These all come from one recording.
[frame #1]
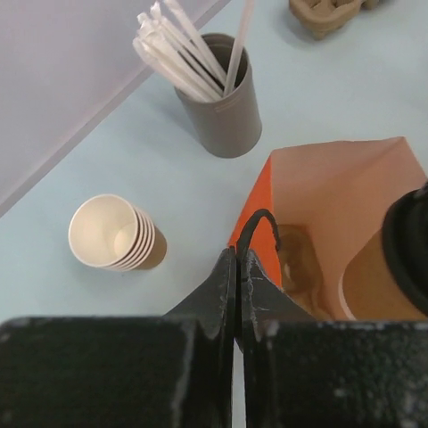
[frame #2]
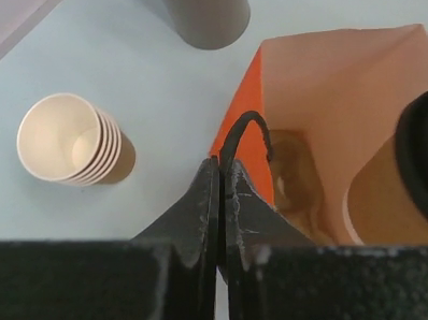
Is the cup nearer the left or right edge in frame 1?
left
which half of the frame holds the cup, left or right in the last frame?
left
